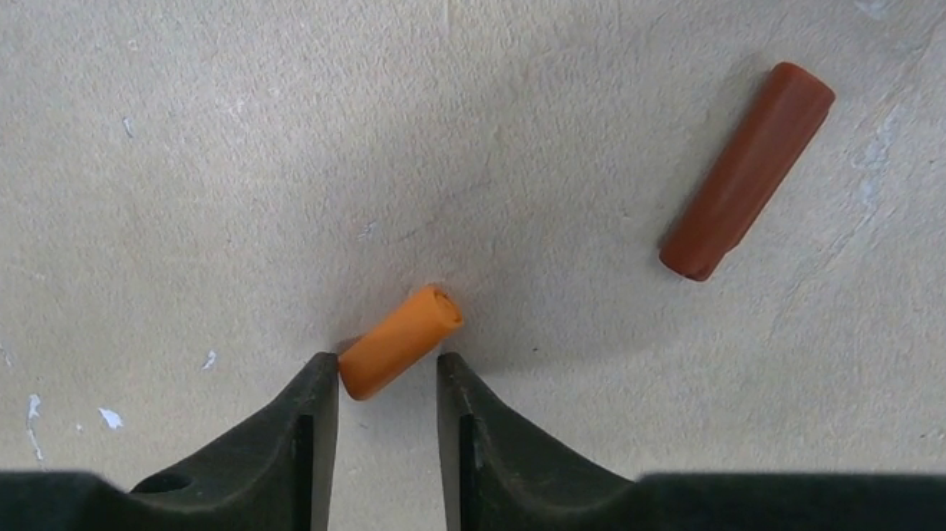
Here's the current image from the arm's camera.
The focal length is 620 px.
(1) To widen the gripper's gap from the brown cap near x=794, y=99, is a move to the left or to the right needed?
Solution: left
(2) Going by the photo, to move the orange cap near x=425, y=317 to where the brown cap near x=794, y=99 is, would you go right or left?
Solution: right
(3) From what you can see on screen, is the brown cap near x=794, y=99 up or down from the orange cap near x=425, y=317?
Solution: up
